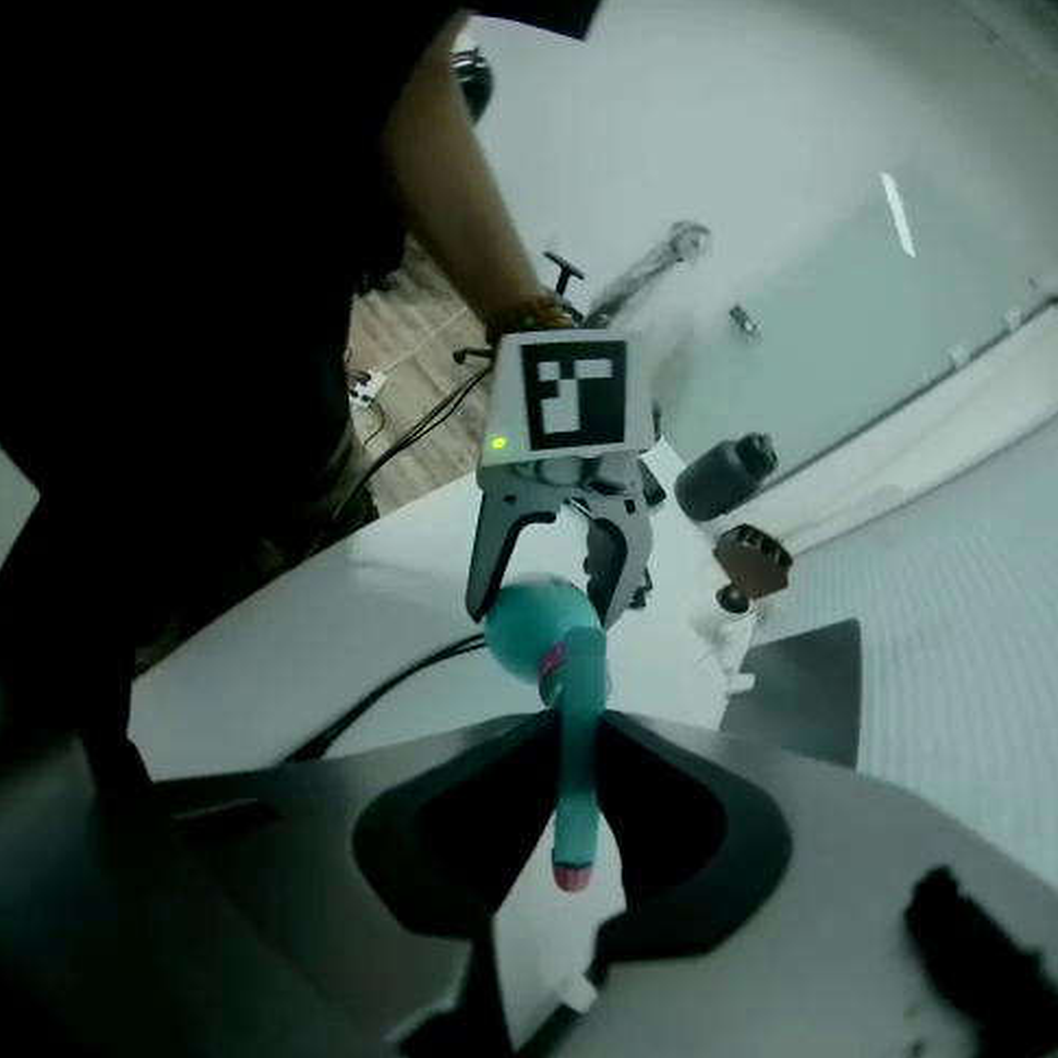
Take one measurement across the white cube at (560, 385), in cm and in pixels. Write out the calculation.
Physical size ≈ 6.6 cm
Edge pixels: (556, 329), (567, 457)
Size in pixels = √((567 − 556)² + (457 − 329)²) = 128 px
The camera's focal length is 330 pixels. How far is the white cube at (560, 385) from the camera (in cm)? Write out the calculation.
Depth = focal length × physical size / size in pixels = 330 × 6.6 / 128 = 17.0 cm
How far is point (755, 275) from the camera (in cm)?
120.3
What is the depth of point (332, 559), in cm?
33.7
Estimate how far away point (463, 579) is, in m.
0.415
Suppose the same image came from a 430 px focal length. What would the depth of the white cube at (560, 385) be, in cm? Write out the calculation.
Depth = focal length × physical size / size in pixels = 430 × 6.6 / 128 = 22.2 cm
